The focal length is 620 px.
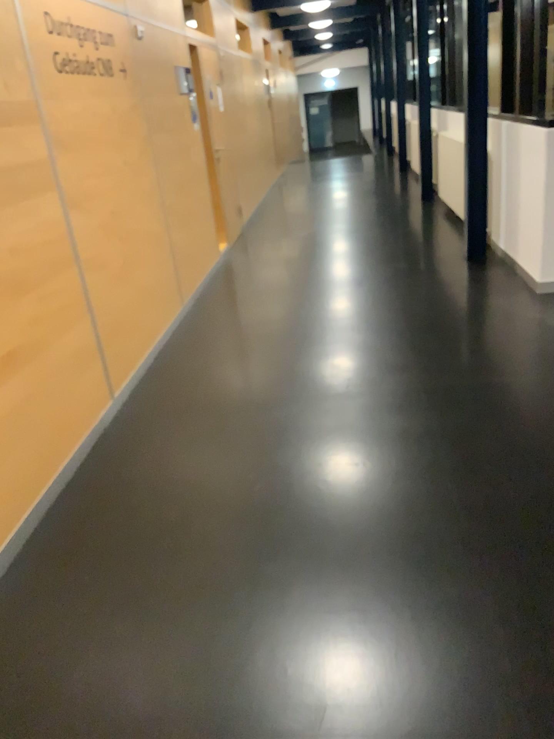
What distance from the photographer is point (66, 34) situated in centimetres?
308

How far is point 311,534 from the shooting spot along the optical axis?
2.21 m

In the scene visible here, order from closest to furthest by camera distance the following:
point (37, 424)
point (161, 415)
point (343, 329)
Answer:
point (37, 424) < point (161, 415) < point (343, 329)

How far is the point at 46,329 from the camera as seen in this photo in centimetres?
266

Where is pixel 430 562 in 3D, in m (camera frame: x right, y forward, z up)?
(0.50, 2.00, -0.65)

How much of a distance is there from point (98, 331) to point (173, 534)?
133 centimetres

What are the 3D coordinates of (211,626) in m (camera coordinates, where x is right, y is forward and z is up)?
(-0.19, 1.87, -0.79)

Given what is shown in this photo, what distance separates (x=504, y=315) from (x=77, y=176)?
2654mm

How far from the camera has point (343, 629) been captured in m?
1.79

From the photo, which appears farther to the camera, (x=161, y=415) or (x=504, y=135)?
(x=504, y=135)

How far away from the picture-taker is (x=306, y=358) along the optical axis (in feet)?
12.1

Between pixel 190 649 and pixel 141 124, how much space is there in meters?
3.42

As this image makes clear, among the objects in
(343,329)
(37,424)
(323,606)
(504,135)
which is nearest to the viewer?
(323,606)

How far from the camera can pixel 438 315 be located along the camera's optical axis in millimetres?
4113

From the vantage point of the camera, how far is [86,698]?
5.52 ft

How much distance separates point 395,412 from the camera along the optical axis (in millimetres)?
2947

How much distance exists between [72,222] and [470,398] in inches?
82.2

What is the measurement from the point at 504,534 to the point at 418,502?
33cm

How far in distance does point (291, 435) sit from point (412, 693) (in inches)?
55.6

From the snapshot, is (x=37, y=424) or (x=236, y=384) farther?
(x=236, y=384)

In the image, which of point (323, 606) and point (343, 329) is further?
point (343, 329)

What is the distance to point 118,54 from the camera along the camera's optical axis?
149 inches

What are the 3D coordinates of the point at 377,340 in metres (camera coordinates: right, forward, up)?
(0.63, 3.81, 0.13)
